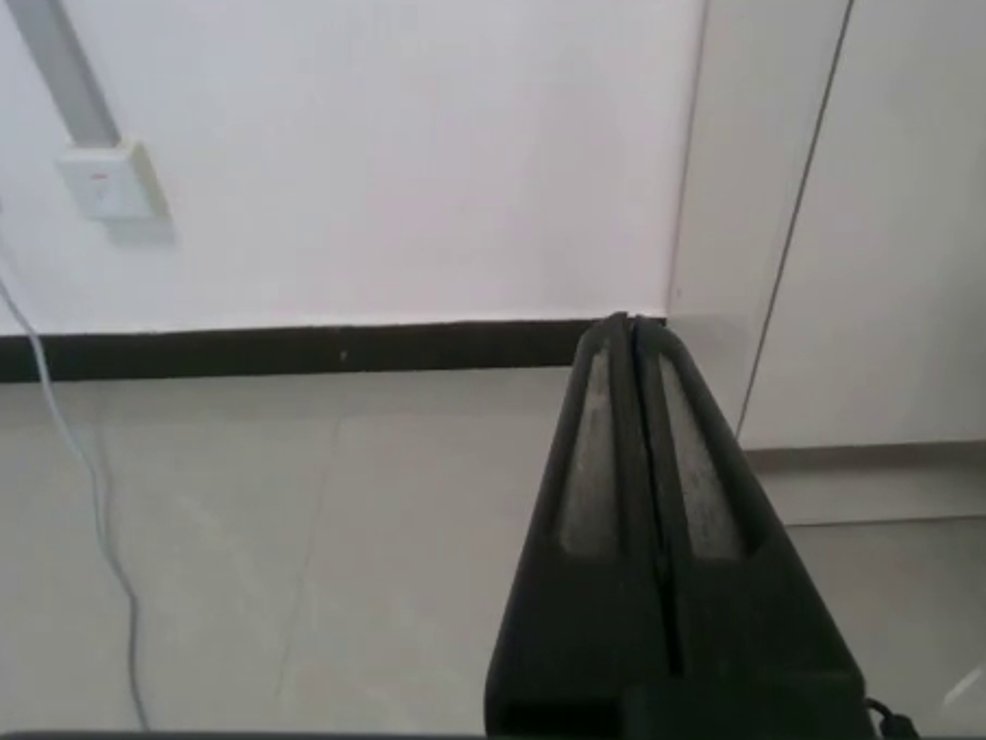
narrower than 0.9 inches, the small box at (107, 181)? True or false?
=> False
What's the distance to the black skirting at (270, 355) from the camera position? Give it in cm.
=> 60.6 centimetres.
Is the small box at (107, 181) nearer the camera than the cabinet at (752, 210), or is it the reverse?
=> The cabinet.
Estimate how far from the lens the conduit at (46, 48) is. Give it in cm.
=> Around 43.7 centimetres.
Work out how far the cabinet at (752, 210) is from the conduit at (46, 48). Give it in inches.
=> Straight line: 17.1 inches.
